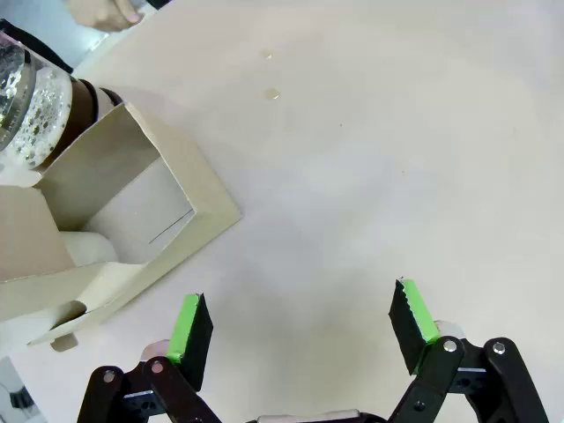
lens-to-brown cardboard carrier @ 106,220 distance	269 millimetres
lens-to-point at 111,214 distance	268 millimetres
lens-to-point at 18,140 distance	169 millimetres
